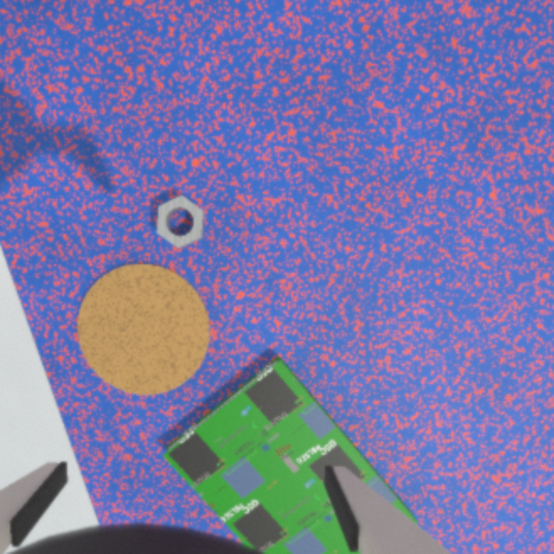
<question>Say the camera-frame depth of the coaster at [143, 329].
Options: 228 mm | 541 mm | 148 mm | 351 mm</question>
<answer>351 mm</answer>
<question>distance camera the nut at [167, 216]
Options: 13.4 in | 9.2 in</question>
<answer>13.4 in</answer>
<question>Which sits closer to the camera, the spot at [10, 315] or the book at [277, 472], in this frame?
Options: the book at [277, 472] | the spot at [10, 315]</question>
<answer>the book at [277, 472]</answer>
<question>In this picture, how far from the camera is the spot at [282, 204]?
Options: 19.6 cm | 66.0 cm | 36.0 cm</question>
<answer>36.0 cm</answer>
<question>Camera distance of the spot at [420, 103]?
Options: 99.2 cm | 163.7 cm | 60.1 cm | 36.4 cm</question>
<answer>36.4 cm</answer>
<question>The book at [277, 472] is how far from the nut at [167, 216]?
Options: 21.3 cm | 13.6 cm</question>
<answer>21.3 cm</answer>
